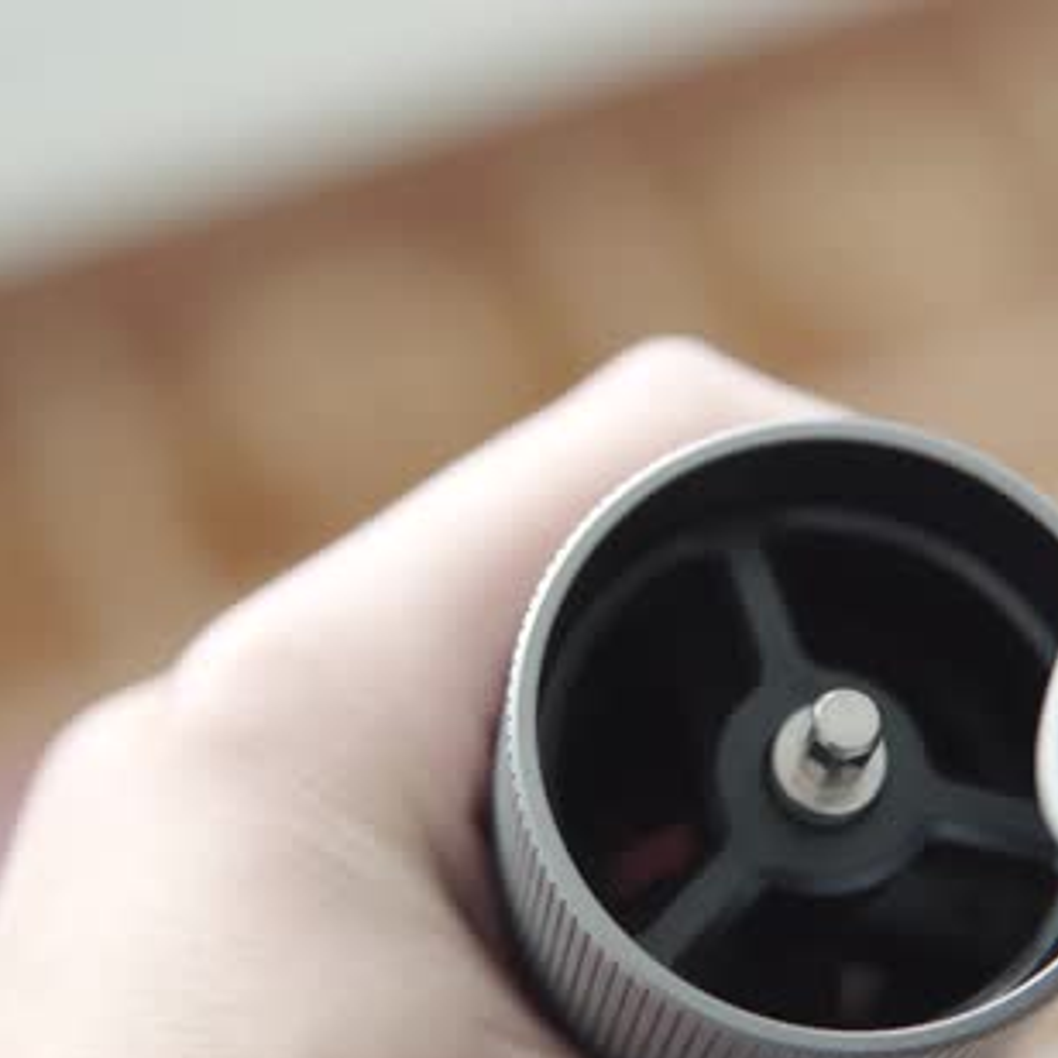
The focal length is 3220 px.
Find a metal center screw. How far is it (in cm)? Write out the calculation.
Pixel: (829, 757)
Opposite edges: (808, 819), (853, 692)
Apparent size = √((853 − 808)² + (819 − 692)²) = 135 px
Actual size ≈ 1.1 cm
Distance from the camera = focal length × actual size / apparent size = 3220 × 1.1 / 135 = 26.2 cm
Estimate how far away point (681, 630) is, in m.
0.292
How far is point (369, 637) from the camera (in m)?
0.325
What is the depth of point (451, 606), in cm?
32.5
